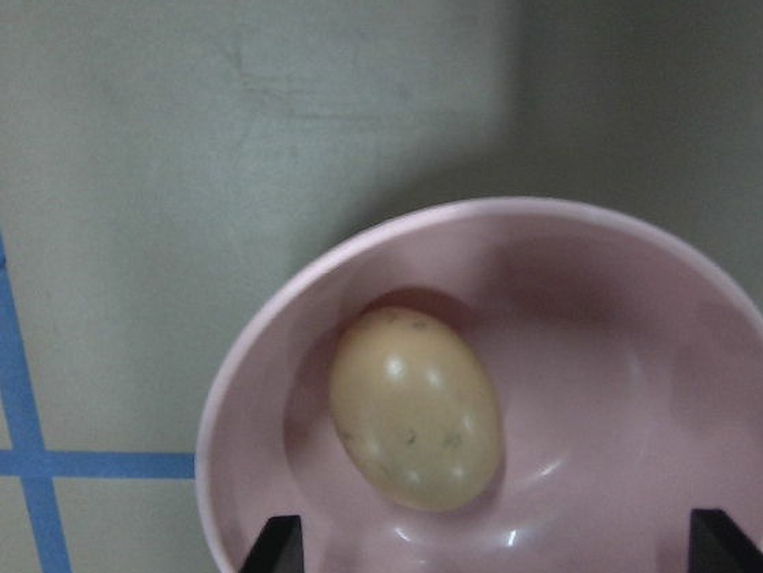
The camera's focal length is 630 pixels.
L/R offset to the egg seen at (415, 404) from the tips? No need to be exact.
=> Should be 2 centimetres to the left.
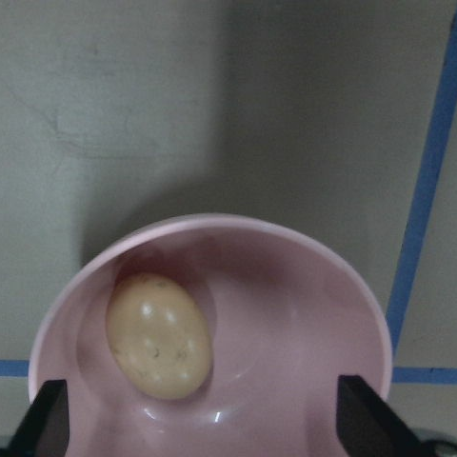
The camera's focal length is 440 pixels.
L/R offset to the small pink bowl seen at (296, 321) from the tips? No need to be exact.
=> Should be 5 centimetres to the right.
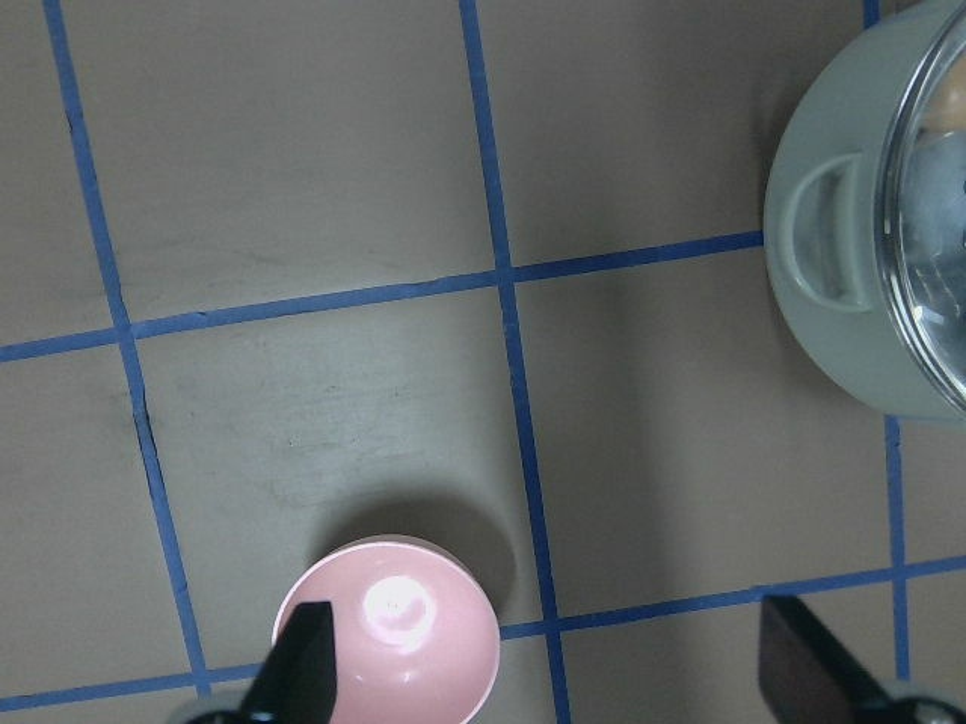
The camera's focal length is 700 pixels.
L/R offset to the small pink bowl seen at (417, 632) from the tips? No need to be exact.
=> Should be 6 centimetres to the left.
